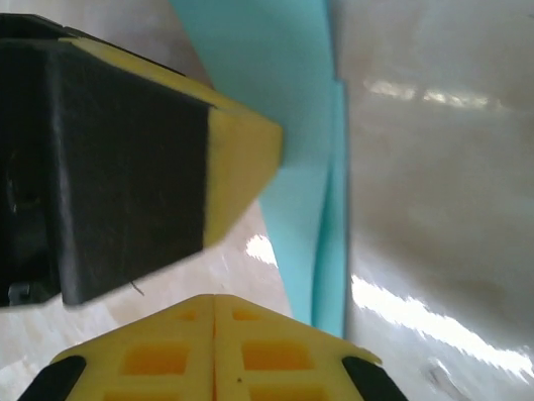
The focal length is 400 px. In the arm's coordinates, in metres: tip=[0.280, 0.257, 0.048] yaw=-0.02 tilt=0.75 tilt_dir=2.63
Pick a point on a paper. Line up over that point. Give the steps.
Paper: pixel (254, 18)
Spot straight below the gripper: (295, 265)
Offset right in the picture ≈ -0.014 m
Offset up in the picture ≈ 0.076 m
Picture right, in the arm's axes = (cos(yaw), sin(yaw)) = (cos(-0.02), sin(-0.02)) = (1.000, -0.020)
Picture up, in the arm's axes = (-sin(yaw), cos(yaw)) = (0.020, 1.000)
Move = offset right × picture right + offset up × picture up = -0.014 × (1.000, -0.020) + 0.076 × (0.020, 1.000) = (-0.012, 0.076) m
New position = tip + move = (0.280, 0.257) + (-0.012, 0.076) = (0.268, 0.333) m
Length of the move = √((-0.012)² + 0.076²) = 0.077 m
Lined up before the move (within 0.02 m)? 0.077 ≥ 0.02, so no
